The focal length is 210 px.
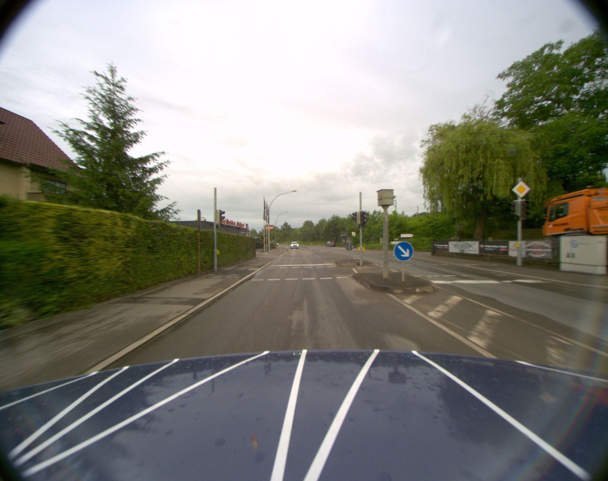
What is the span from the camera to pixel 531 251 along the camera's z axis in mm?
10096

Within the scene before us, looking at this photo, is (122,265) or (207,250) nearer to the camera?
(122,265)

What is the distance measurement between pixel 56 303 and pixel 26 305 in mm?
445

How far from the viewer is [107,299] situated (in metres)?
5.11

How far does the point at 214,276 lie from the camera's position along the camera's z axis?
33.0 feet

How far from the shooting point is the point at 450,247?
638 inches

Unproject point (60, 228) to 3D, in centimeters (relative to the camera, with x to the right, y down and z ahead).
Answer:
(-460, -28, 402)

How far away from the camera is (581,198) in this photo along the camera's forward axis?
925 centimetres

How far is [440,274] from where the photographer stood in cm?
1010

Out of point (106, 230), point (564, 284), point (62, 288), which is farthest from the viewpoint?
point (564, 284)

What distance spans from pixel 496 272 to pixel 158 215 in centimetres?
1688

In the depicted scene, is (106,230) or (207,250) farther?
(207,250)

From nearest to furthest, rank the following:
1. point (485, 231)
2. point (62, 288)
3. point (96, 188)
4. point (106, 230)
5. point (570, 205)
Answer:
point (62, 288)
point (106, 230)
point (96, 188)
point (570, 205)
point (485, 231)

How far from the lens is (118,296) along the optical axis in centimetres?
541

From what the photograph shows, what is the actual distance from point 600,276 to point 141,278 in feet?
49.6

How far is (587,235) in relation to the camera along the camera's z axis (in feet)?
30.6

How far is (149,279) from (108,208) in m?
4.68

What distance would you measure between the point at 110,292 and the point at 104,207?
5.59 meters

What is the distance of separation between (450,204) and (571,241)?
12.4m

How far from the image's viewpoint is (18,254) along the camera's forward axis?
3536mm

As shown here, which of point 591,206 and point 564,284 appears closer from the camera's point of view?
point 564,284

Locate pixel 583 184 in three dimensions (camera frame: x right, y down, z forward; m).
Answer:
(22.79, -4.74, 17.45)

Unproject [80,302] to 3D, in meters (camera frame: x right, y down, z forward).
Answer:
(-4.75, 1.25, 4.51)
